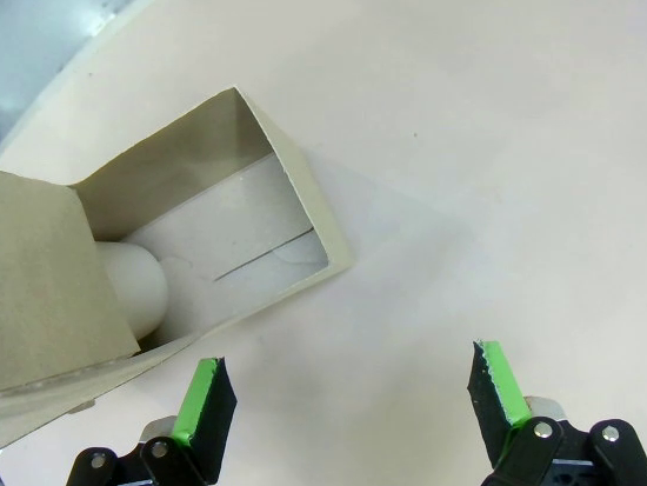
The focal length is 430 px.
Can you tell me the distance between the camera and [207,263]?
0.258m

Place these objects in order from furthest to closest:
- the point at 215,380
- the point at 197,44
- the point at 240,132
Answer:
the point at 197,44
the point at 240,132
the point at 215,380

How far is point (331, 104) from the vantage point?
251mm

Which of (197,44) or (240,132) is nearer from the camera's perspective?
(240,132)

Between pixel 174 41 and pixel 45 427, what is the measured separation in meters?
0.324

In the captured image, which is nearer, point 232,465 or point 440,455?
point 440,455

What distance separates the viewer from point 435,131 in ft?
0.782

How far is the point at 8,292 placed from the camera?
0.110m

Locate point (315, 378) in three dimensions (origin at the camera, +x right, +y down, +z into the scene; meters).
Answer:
(-0.005, 0.079, 0.241)

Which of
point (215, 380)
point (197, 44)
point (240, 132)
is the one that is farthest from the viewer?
point (197, 44)

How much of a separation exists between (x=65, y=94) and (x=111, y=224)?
0.159m

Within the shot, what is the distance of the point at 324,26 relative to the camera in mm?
257

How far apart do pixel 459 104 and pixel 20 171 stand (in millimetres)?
348

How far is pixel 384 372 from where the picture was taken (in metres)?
0.234

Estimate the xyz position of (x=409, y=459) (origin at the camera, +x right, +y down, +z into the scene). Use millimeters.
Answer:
(50, 128, 227)

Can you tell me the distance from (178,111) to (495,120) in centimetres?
20.5

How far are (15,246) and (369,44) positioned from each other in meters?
0.226

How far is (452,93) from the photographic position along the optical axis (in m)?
0.238

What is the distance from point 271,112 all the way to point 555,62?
0.609 ft

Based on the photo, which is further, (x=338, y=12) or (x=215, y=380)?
(x=338, y=12)

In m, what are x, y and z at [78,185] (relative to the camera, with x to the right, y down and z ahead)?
(-0.110, -0.026, 0.168)

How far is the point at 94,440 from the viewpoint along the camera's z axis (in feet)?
0.878

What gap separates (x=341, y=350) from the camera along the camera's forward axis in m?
0.239
